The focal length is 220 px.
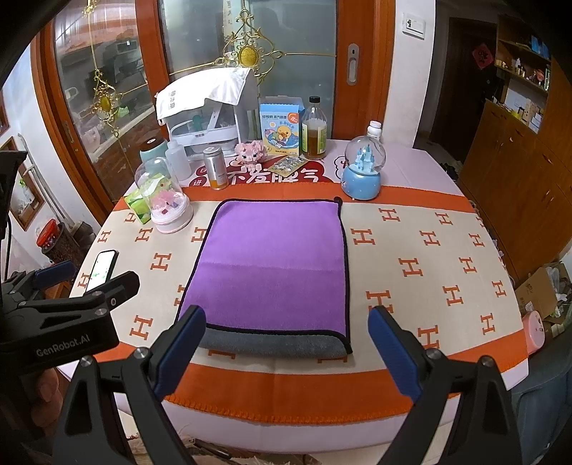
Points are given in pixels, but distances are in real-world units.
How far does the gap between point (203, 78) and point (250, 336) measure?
0.670 metres

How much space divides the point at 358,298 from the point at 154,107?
3.078 ft

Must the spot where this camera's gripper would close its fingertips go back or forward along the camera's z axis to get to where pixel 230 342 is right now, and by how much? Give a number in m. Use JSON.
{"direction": "forward", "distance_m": 0.171}

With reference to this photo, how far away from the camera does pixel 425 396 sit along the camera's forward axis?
0.050m

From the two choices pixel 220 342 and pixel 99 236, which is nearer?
pixel 220 342

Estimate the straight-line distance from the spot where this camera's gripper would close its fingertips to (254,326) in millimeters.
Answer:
227

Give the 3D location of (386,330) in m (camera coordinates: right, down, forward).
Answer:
(0.049, 0.041, 0.093)

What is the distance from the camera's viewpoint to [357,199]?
516mm

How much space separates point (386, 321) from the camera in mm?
98

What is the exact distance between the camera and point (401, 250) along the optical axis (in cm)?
41.7

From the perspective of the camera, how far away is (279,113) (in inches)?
21.84

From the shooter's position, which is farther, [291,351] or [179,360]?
[291,351]

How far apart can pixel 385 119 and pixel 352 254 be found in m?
0.601

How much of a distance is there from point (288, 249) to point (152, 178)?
321 millimetres

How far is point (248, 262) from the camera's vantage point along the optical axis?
1.334ft

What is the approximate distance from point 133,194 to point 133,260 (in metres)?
0.189

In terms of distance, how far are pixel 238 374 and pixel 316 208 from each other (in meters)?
0.370

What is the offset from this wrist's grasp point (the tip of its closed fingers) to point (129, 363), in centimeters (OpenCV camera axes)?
(-6.6, 1.2, -6.6)

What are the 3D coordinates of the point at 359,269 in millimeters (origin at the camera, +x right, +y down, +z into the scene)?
(136, 45, 394)

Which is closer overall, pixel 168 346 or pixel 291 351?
pixel 168 346

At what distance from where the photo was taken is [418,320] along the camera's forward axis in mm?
321

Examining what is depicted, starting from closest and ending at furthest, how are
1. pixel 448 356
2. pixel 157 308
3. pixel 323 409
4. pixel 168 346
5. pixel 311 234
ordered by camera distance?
pixel 168 346 < pixel 323 409 < pixel 448 356 < pixel 157 308 < pixel 311 234

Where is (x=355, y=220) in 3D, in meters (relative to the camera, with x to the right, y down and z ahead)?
(0.154, -0.058, 0.473)

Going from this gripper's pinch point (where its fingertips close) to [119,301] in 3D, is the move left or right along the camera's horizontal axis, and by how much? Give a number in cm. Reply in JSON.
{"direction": "left", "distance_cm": 11.0}

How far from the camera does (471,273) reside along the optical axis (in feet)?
1.206

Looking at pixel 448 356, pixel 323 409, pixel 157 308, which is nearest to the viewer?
pixel 323 409

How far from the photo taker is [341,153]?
2.198 feet
